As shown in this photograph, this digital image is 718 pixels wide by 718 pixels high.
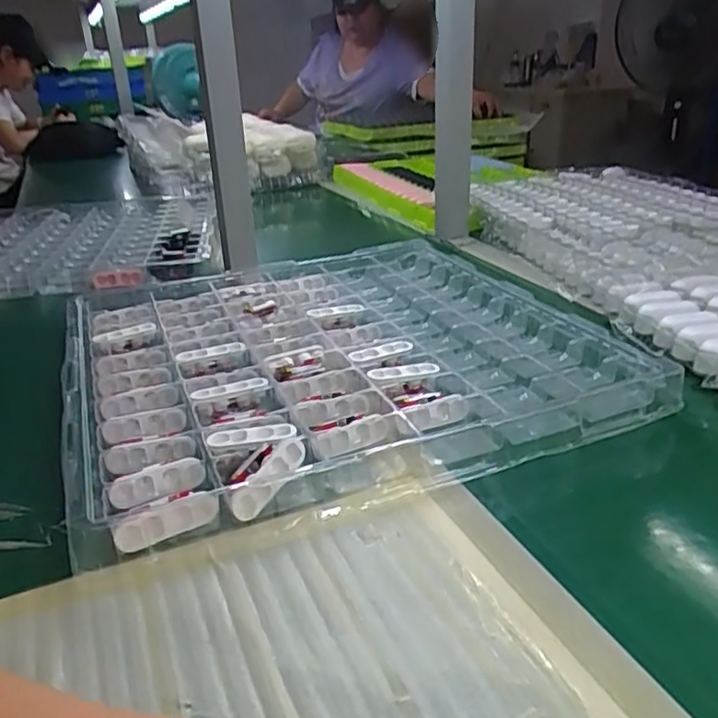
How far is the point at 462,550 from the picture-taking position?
0.390 m

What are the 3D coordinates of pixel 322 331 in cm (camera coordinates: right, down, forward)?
(-3.5, -2.6, 63.7)

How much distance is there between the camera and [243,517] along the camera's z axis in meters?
0.424

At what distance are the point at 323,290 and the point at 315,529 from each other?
0.409 m

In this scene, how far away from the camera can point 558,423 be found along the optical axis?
1.650 ft

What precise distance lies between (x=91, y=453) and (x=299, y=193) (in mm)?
1189

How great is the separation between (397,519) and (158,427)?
0.214 metres

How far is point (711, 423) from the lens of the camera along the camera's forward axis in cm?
56.4

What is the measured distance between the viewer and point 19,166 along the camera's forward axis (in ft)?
7.075

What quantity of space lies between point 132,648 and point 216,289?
19.20 inches

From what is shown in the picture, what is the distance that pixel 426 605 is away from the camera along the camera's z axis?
13.84 inches

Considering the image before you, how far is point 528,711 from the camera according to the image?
294mm

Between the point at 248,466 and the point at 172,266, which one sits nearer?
the point at 248,466

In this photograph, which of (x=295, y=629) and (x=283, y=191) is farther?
(x=283, y=191)

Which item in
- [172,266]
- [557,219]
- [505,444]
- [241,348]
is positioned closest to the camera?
[505,444]

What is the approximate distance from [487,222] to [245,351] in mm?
537

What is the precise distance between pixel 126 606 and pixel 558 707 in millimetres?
229

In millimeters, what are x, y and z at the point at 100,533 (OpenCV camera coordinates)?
(-149, 101, 378)

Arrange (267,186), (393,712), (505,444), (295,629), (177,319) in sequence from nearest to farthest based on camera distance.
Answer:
(393,712) → (295,629) → (505,444) → (177,319) → (267,186)

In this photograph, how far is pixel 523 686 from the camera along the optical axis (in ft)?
0.997

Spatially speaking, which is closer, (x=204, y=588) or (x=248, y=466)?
(x=204, y=588)

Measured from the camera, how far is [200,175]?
140.8 cm

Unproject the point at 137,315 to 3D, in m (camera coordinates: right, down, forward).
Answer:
(-0.241, -0.048, 0.714)
